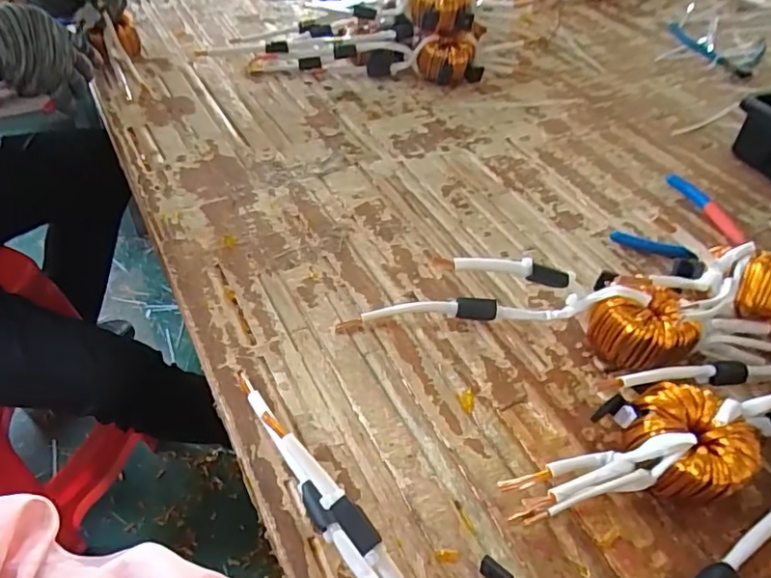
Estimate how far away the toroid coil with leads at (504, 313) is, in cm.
42.5
